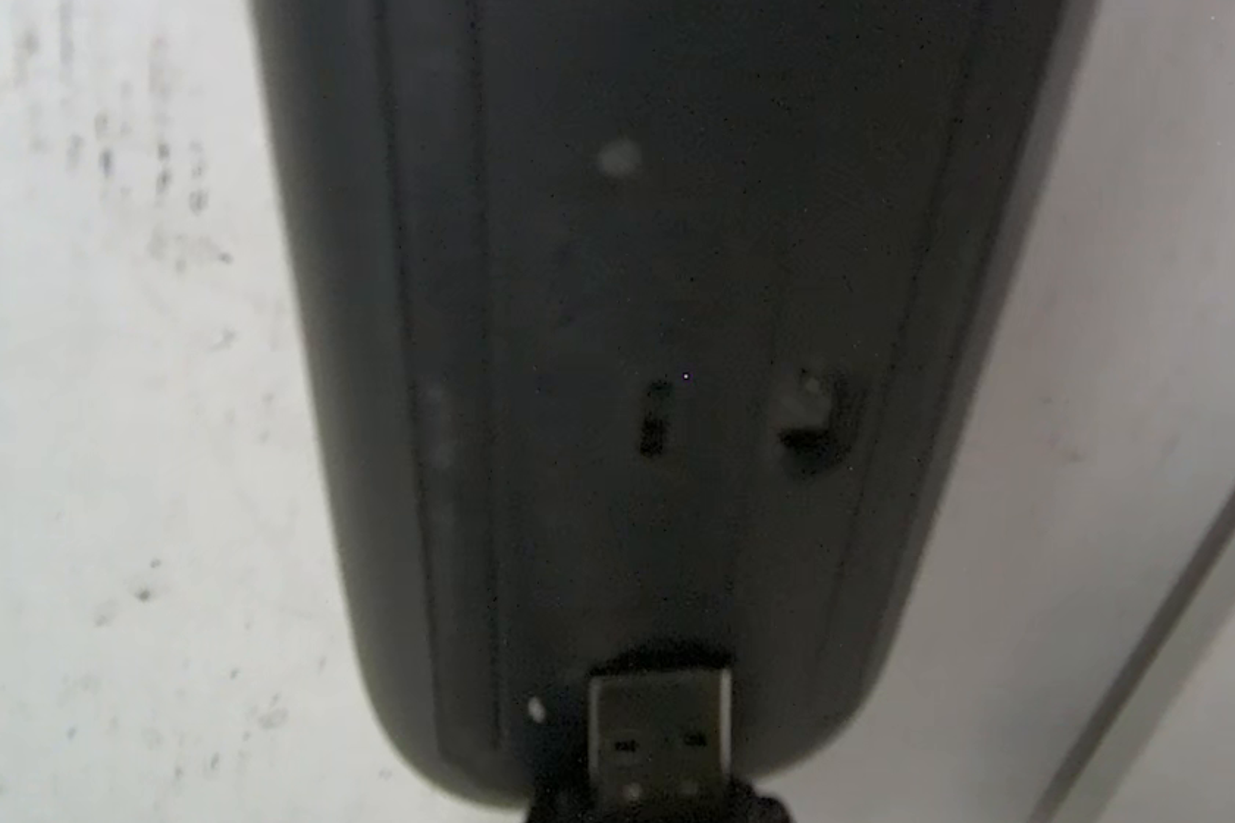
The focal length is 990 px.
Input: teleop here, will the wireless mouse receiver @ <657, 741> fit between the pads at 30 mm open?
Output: yes
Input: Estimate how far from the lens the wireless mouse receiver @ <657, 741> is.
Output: I'd estimate 3.4 in.
